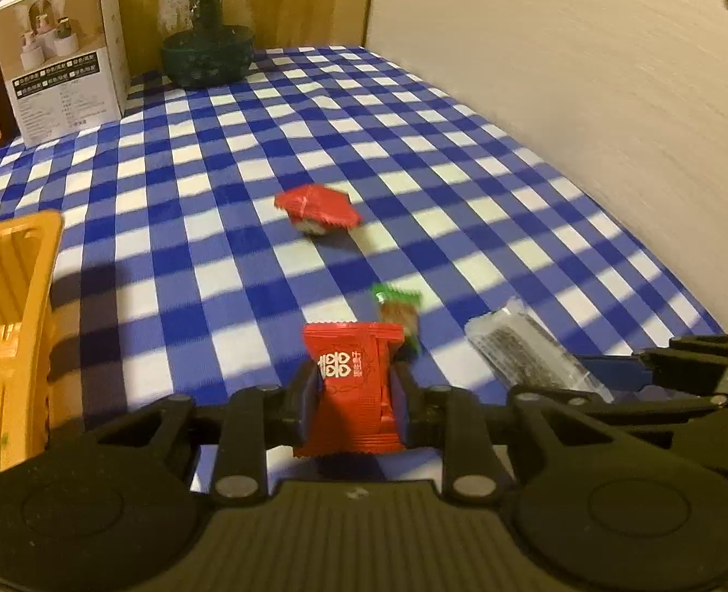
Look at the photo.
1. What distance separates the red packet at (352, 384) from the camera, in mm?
148 mm
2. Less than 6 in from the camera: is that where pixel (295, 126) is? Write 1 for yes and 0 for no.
0
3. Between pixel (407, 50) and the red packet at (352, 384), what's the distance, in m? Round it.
0.55 m
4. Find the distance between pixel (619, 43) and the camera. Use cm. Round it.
26 cm
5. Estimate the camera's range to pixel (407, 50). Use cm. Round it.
53 cm
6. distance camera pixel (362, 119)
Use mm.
405 mm
